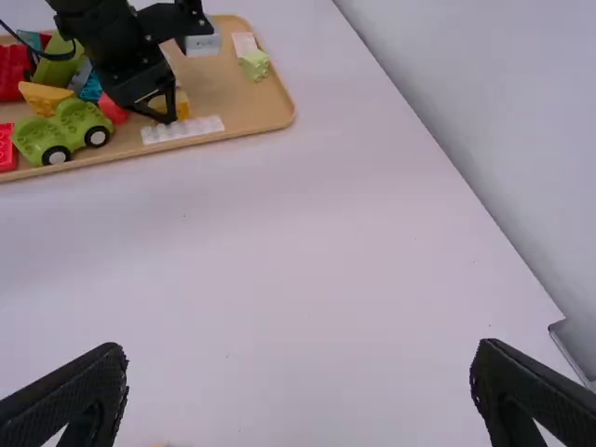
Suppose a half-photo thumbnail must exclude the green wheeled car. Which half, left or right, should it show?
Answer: Right.
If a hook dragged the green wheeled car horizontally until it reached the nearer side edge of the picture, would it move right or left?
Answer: Left.
